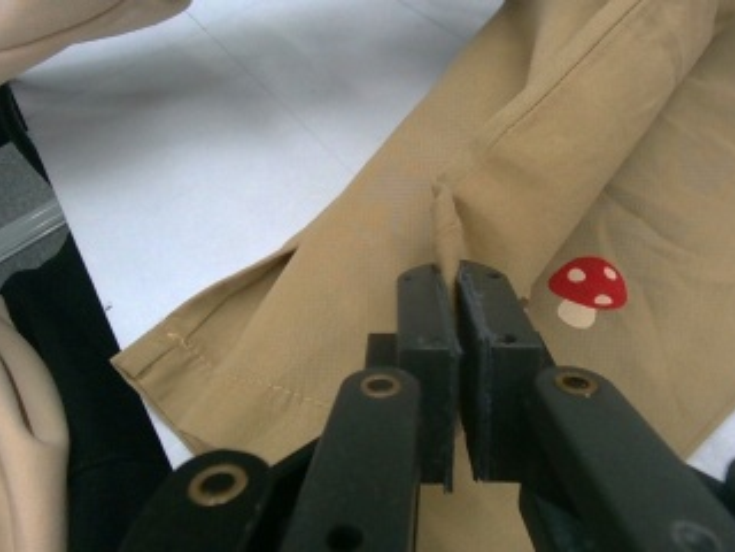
The depth of the trousers at (720, 173) is 17.0 centimeters.
Along the camera's viewing axis, the spot at pixel (267, 405) is 15.7 centimeters out.
Of the spot at pixel (368, 139) and the spot at pixel (272, 54), the one farther from the camera is the spot at pixel (272, 54).
Looking at the spot at pixel (74, 284) and the spot at pixel (166, 304), the camera sits closer to the spot at pixel (166, 304).
